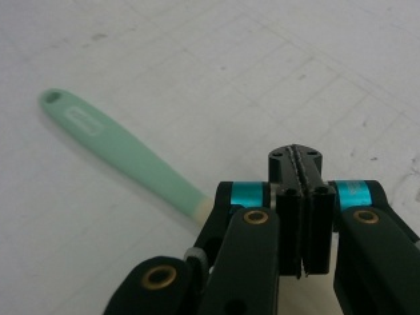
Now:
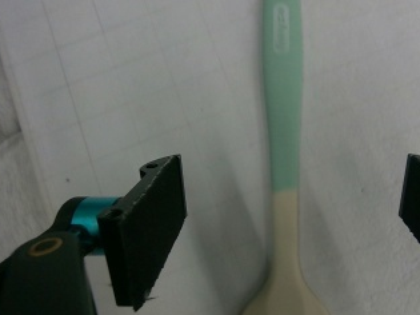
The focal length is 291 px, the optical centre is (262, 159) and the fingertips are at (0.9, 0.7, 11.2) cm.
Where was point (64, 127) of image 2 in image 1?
out of view
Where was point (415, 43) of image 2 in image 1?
[222, 91]
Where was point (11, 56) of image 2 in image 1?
out of view
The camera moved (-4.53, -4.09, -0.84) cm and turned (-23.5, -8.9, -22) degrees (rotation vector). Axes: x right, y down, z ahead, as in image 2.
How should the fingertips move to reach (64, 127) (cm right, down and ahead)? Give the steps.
Same point in image 1: out of view, so can't triangulate
Depth ≈ 13.7 cm
Right of the camera = (x - centre x) × depth / focal length = (64 - 262) × 13.7 / 291 = -9.3 cm
Down from the camera = (y - centre y) × depth / focal length = (127 - 159) × 13.7 / 291 = -1.5 cm
Offset = (right, down, depth) - fingertips = (-9.3, -1.5, 13.7) - (0.9, 0.7, 11.2) = (-10.2, -2.2, 2.5) cm
Between the fingers? no
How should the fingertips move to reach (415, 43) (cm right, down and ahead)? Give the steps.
Same point in image 1: (222, 91)
Lens distortion: small
With the camera's turn undone = (222, 91) rotated by (23.5, 8.9, 22) degrees = (324, -58)
Parallax in y = -58 - 43 = -101 px
Pixels from centre = -58 - 159 = -217 px
Depth = (focal length × move down - pixels from centre × move ahead) / parallax = (291 × (-4.09) - (-217) × (-0.84)) / (-101) = (-1190.19 - 182.28) / (-101) = -1372.47 / (-101) = 13.6 cm
Right of the camera = (x - centre x) × depth / focal length = (415 - 262) × 13.6 / 291 = 7.2 cm
Down from the camera = (y - centre y) × depth / focal length = (43 - 159) × 13.6 / 291 = -5.4 cm
Offset = (right, down, depth) - fingertips = (7.2, -5.4, 13.6) - (0.9, 0.7, 11.2) = (6.3, -6.1, 2.4) cm
Between the fingers? no
